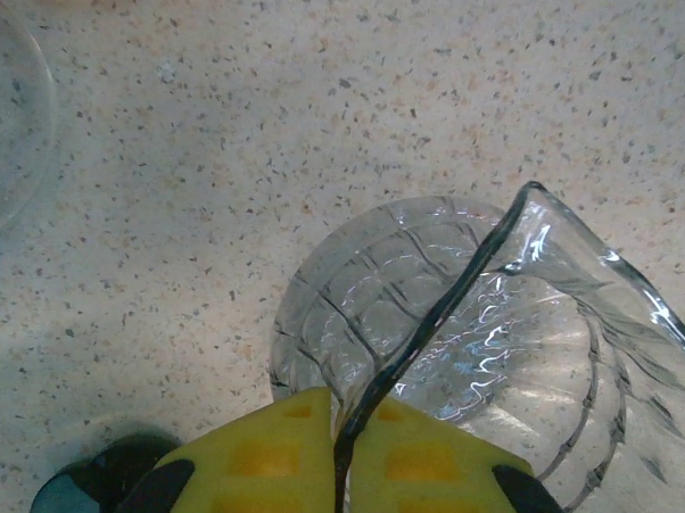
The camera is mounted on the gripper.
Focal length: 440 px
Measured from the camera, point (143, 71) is 18 cm away.
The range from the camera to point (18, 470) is 19 cm.
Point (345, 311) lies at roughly 14 cm from the camera.
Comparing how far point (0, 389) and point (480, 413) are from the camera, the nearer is point (480, 413).
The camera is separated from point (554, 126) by 17 cm.
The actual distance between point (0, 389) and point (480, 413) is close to 20 cm.
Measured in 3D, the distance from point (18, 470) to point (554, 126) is 27 cm.
